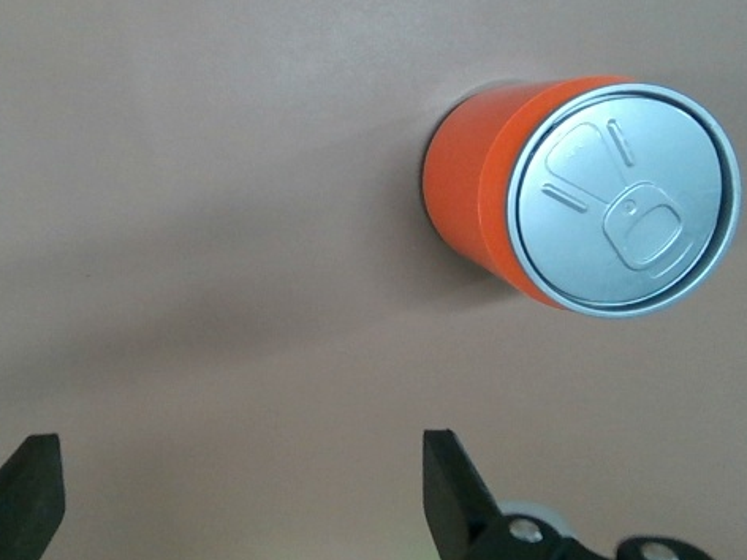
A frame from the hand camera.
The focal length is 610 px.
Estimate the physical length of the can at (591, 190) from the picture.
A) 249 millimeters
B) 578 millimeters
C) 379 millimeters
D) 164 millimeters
A)
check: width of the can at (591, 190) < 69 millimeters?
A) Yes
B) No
B)
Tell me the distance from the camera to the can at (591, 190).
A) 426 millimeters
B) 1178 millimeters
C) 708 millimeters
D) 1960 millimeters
A)
